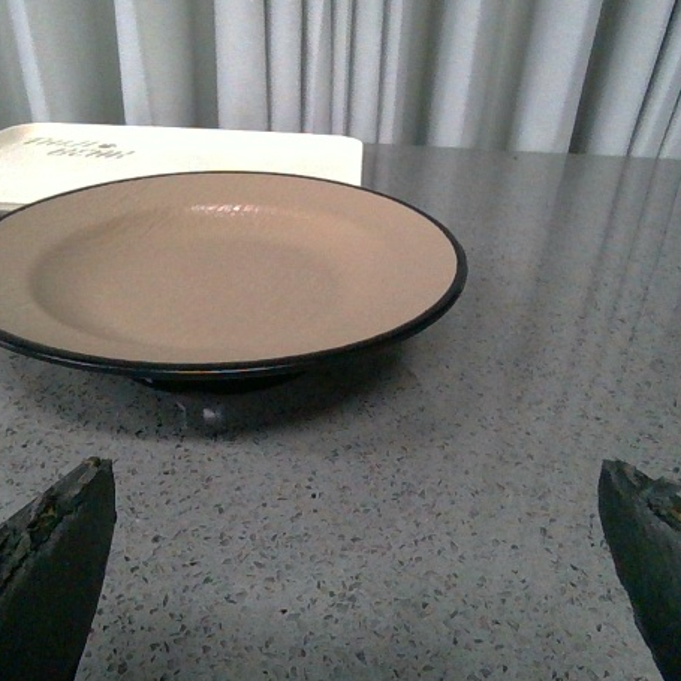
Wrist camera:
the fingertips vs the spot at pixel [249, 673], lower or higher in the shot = higher
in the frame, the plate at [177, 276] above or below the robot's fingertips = above
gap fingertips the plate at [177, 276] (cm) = 23
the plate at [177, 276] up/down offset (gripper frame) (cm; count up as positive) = -6
